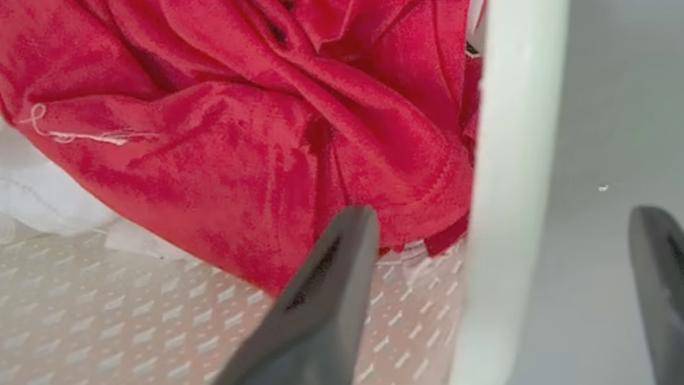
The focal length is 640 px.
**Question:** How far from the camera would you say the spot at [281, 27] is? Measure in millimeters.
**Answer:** Depth: 249 mm.

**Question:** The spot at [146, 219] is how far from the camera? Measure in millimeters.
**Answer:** About 271 mm from the camera.

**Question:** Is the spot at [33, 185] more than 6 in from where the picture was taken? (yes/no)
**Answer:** yes

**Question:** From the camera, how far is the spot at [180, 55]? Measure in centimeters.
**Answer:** 25.5 cm, roughly.

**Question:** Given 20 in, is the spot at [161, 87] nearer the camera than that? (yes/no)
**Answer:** yes

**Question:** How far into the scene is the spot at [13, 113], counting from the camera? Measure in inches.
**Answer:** Depth: 10.1 in.

